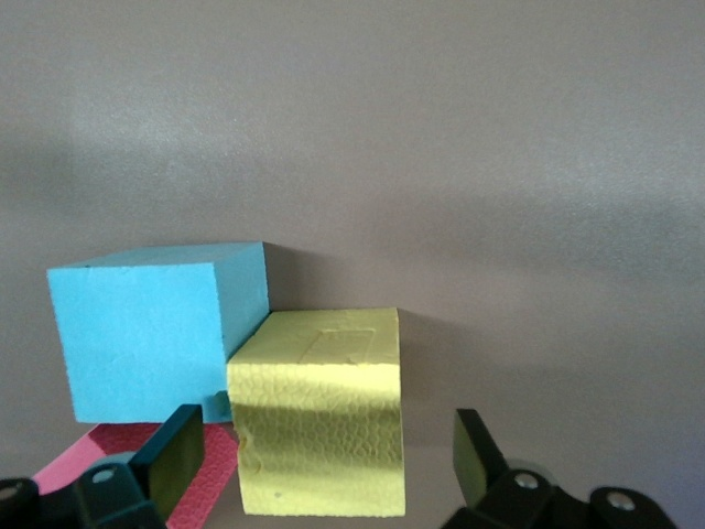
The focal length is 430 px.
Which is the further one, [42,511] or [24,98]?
[24,98]

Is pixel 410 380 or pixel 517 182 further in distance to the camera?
pixel 410 380

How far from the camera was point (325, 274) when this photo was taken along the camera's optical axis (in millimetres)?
199

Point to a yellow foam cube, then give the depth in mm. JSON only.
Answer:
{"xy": [321, 413], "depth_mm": 144}

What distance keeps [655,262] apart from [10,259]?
12.01 inches

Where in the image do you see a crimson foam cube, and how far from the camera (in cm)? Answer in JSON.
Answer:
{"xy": [210, 476], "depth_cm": 19.3}

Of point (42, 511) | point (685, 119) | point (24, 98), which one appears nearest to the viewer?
point (42, 511)

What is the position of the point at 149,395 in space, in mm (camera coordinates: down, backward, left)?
(45, -153, 75)

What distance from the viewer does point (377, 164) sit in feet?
0.617

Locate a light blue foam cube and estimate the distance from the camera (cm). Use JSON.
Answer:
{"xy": [155, 324], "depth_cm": 14.8}

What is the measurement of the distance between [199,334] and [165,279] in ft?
0.072

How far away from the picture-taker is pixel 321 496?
0.151 meters

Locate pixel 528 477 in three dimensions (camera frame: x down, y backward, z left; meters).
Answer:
(0.051, -0.104, -0.042)

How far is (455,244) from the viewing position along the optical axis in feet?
0.629

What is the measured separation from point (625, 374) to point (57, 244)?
278 mm

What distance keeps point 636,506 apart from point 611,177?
13.6 cm

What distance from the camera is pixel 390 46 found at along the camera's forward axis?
178mm

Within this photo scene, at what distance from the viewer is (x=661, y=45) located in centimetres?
17.0

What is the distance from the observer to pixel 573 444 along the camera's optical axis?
20.5 cm

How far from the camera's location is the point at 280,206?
0.195 meters
